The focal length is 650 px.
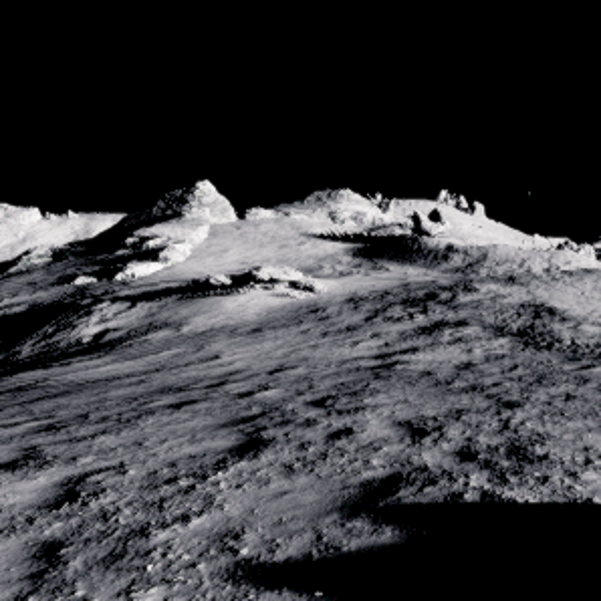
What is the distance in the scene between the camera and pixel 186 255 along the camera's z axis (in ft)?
220

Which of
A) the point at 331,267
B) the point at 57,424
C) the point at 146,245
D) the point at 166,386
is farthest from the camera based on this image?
the point at 146,245

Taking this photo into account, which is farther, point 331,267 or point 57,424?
point 331,267

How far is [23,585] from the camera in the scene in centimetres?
476

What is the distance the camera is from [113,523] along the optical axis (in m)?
5.85

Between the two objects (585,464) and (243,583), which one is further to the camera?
(585,464)

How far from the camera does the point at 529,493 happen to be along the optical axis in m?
5.53

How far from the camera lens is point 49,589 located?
183 inches

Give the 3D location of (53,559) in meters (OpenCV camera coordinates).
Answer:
(-1.83, 2.00, 5.18)

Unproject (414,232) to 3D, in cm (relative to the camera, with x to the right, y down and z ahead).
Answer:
(1394, -776, 7591)

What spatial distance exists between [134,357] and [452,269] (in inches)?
1571

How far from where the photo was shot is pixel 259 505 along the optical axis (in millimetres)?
5943

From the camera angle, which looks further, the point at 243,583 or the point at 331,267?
the point at 331,267

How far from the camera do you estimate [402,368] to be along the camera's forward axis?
1493 cm

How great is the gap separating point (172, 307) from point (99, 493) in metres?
29.3

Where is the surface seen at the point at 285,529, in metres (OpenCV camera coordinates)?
(-0.09, 1.90, 5.28)

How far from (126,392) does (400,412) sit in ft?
22.8

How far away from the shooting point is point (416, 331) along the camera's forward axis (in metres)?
22.3

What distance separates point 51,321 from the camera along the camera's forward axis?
35.4 metres

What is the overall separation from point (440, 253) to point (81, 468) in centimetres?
5830

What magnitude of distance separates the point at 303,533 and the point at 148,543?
1233 mm

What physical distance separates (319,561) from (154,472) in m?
3.23

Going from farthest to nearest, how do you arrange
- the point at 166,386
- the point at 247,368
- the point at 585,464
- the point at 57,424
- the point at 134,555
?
the point at 247,368
the point at 166,386
the point at 57,424
the point at 585,464
the point at 134,555
